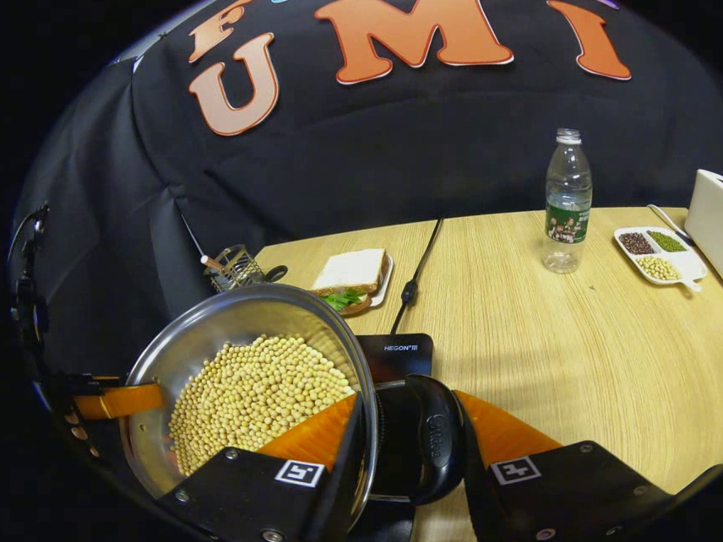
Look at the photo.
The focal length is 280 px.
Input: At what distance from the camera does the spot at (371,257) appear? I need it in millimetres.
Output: 432 millimetres.
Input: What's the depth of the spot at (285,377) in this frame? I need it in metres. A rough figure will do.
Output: 0.19 metres.
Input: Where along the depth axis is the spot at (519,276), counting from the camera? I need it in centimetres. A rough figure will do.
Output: 34 centimetres.
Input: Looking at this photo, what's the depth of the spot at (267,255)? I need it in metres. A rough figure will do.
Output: 0.68 metres.
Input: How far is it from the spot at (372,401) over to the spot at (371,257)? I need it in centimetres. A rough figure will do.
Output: 33 centimetres.
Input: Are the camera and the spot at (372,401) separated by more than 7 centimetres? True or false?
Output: True.
